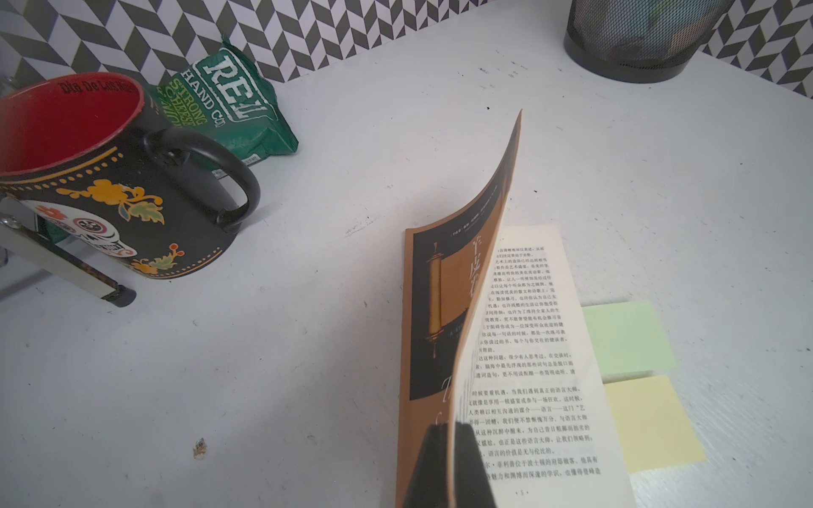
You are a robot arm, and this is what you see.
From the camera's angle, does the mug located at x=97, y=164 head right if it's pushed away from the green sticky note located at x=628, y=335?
no

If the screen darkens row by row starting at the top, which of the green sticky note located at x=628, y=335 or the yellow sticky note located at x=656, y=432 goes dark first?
the green sticky note

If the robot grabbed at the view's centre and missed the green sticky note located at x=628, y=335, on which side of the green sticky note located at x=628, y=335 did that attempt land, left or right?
left

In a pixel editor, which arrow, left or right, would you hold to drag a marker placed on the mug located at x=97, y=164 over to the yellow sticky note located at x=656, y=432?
right

